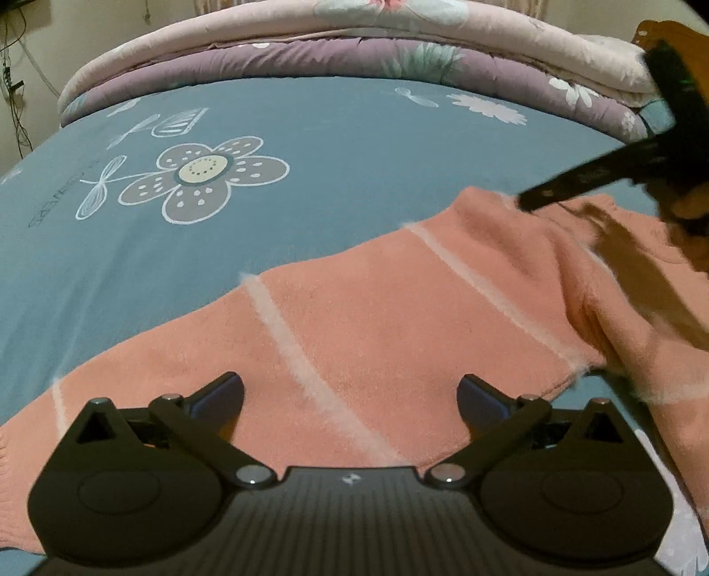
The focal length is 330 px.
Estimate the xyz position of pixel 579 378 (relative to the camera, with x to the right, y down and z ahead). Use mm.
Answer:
(132, 46, 153)

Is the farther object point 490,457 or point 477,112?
point 477,112

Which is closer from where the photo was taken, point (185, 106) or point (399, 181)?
point (399, 181)

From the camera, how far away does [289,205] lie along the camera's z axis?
244 mm

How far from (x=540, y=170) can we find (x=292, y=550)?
410mm

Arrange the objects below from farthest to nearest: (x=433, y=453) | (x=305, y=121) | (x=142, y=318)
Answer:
(x=305, y=121), (x=142, y=318), (x=433, y=453)

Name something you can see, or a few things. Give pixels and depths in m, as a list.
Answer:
- pink sweater [443, 301]: 0.175 m
- bed sheet [309, 132]: 0.343 m

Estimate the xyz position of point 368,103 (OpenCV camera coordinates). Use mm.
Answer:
(26, -291, 433)

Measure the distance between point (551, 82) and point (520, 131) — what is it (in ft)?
1.00

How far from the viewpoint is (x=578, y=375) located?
15.0 cm

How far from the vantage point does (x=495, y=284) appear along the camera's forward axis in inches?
7.33

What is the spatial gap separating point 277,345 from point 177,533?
0.11 metres

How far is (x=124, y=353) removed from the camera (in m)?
0.14

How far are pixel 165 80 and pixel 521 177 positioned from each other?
0.79 m

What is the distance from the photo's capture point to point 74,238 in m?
0.22

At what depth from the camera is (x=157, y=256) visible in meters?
0.21

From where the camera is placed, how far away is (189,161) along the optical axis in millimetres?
301

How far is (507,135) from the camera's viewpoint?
389 millimetres
